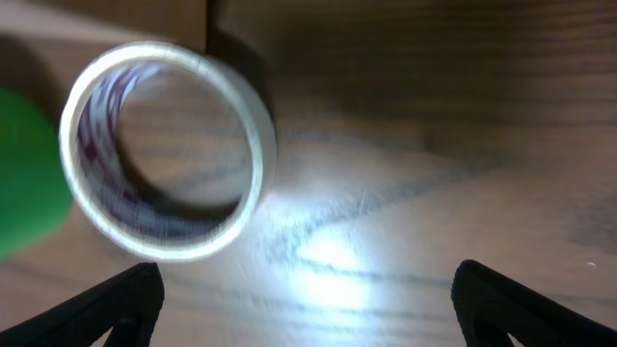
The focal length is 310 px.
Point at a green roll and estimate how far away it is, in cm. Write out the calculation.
Pixel: (35, 193)
Edges: (36, 106), (36, 240)
Size in pixels = 240 - 106 = 134 px
Actual size: about 6.8 cm
Depth = focal length * actual size / size in pixels = 310 * 6.8 / 134 = 15.7 cm
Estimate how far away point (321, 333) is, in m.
0.166
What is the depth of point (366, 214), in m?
0.147
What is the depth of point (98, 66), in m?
0.125
